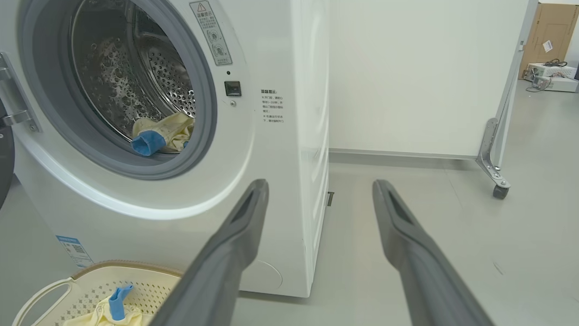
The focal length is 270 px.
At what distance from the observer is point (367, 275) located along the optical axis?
1.705ft

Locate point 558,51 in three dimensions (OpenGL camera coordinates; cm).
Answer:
(252.7, 105.7, -235.3)

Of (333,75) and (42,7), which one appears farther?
(333,75)

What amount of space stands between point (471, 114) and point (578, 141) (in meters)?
0.757

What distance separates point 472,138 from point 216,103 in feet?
2.630

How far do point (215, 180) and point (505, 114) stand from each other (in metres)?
0.860

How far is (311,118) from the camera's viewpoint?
387 millimetres

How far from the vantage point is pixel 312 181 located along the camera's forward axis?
0.432 m

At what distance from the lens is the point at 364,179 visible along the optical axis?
87.4 cm

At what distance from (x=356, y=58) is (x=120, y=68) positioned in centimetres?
57.3

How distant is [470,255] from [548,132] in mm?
1084

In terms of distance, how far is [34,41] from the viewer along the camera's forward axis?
1.172ft

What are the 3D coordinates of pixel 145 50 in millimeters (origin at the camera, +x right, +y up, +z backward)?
(-246, 192, -492)

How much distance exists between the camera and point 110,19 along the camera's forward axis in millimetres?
441

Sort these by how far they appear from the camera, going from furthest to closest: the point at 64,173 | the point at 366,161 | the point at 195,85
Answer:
the point at 366,161, the point at 64,173, the point at 195,85

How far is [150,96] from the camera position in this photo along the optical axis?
51.9cm

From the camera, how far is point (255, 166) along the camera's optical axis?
0.346 meters

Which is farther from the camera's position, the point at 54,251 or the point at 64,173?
the point at 54,251

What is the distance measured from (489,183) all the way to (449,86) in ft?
1.094

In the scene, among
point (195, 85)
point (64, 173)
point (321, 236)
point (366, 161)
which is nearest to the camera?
point (195, 85)

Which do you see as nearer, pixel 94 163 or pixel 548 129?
pixel 94 163

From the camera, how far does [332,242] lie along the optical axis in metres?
0.615

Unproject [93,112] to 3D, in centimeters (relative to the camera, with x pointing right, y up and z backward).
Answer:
(-32.1, 8.2, -46.9)
